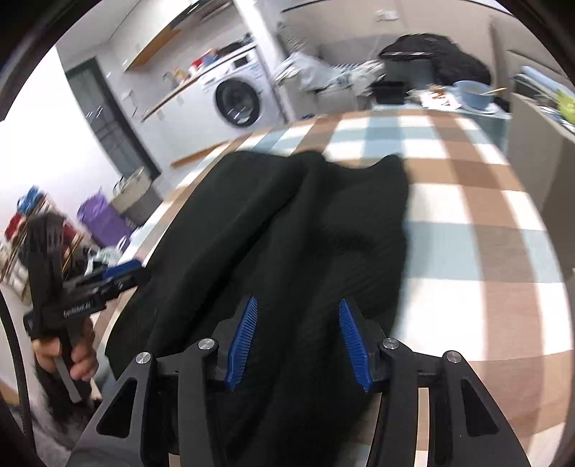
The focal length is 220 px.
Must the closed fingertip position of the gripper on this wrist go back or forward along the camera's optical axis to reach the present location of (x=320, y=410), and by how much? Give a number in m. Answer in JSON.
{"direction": "back", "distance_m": 0.025}

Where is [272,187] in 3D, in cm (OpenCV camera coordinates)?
(-2.4, -6.2, 22.3)

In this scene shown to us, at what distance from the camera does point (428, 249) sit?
17.2 cm

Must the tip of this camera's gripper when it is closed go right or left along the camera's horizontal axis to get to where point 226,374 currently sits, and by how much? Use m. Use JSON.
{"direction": "left", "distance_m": 0.024}

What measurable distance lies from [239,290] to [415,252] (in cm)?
16.0

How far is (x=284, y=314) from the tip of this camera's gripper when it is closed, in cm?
2.1

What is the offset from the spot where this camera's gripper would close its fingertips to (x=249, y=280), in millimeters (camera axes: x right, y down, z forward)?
(-41, -7, 58)

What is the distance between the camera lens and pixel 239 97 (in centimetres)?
167.6

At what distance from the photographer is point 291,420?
0.102 m

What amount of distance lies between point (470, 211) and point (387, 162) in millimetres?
116

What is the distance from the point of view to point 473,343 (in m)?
0.107

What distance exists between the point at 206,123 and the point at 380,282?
8.453 feet

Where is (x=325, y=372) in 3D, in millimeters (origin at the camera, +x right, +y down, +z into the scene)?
(18, 79, 120)

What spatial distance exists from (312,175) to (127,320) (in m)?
0.279

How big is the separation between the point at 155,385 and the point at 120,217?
5.720 ft

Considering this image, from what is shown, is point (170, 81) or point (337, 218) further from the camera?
point (170, 81)

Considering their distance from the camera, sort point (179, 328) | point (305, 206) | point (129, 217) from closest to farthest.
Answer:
point (179, 328)
point (305, 206)
point (129, 217)

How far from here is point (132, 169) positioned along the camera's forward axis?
2.278 metres

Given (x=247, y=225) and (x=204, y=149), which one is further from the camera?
(x=204, y=149)

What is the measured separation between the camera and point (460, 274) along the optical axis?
14.5cm

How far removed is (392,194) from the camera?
0.642 feet

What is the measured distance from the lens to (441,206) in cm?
19.7

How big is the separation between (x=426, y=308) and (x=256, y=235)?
0.538ft

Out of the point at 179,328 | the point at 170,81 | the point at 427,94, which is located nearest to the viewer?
the point at 179,328

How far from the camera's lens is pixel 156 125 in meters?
2.198

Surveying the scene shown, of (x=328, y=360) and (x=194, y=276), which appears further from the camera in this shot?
(x=194, y=276)

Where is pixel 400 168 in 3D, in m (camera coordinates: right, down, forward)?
(0.122, -0.090, 0.223)
